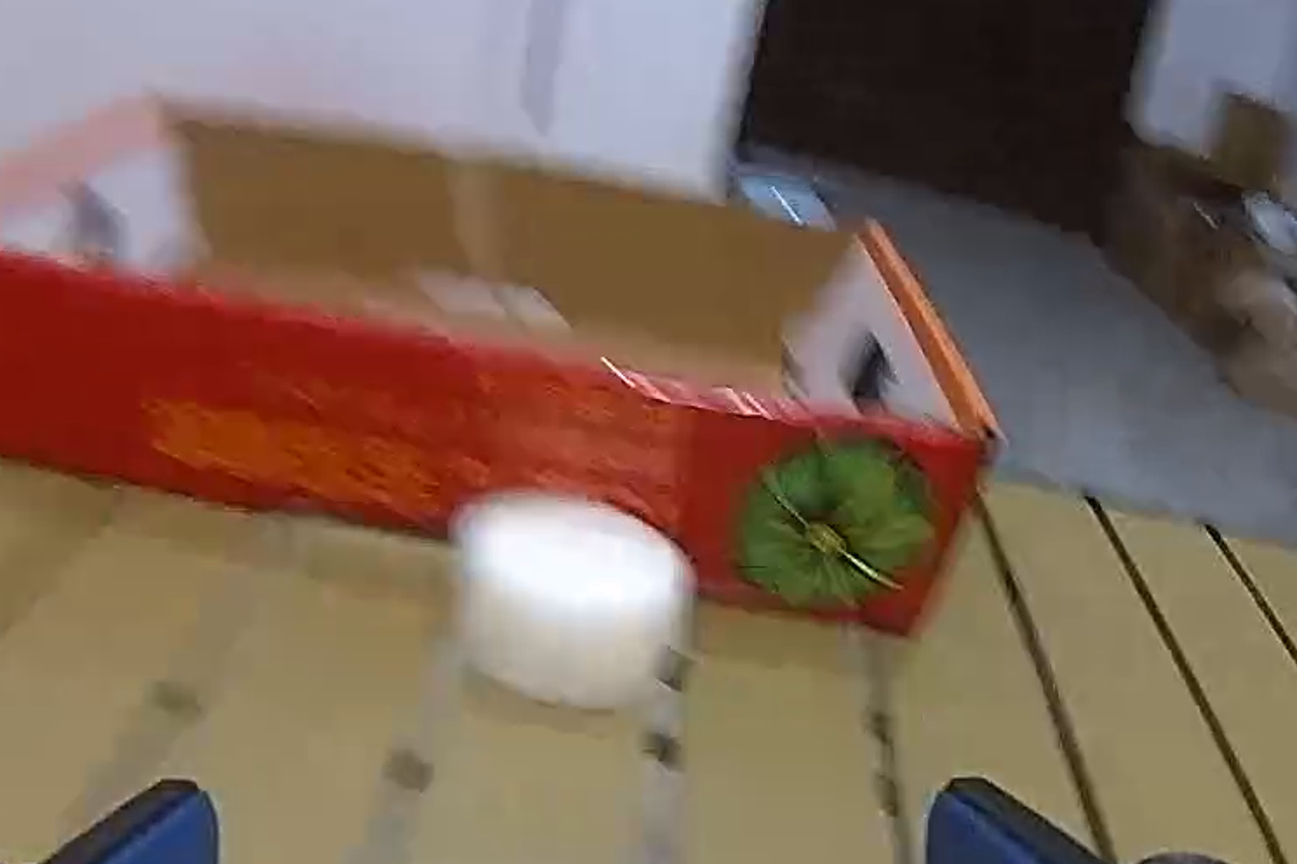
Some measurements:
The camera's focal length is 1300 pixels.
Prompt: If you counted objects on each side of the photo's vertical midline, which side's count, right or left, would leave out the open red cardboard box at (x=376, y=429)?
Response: Right.

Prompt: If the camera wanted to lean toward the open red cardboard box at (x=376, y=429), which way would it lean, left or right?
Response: Left.

